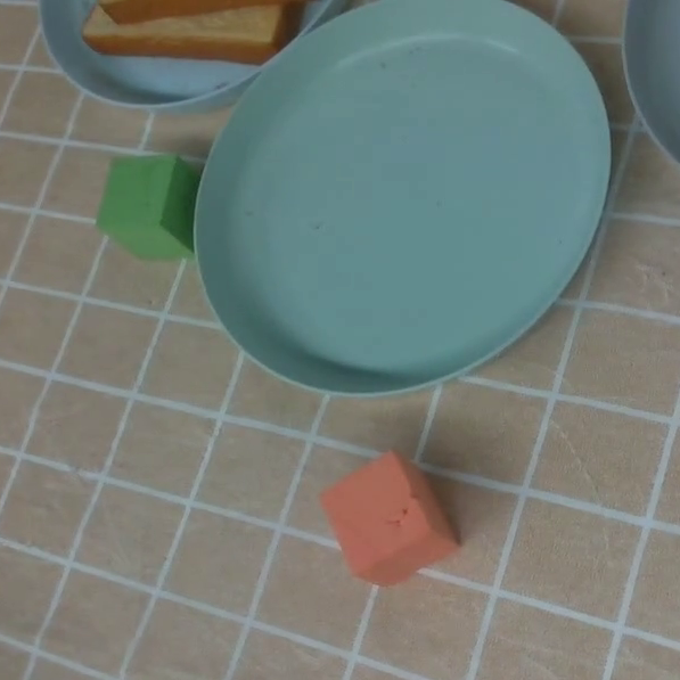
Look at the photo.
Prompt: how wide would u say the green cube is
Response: about 4.1 centimetres

